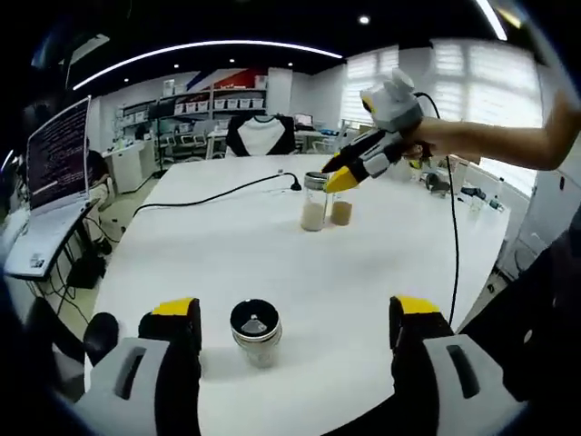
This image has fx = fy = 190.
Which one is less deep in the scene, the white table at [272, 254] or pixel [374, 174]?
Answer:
Pixel [374, 174]
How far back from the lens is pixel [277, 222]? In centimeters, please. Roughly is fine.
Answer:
45 centimeters
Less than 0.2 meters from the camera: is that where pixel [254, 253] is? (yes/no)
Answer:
No
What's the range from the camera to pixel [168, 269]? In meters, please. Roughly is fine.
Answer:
0.28 meters
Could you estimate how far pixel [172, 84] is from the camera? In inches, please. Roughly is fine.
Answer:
124 inches
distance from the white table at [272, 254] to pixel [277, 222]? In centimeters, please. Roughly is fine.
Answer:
12 centimeters
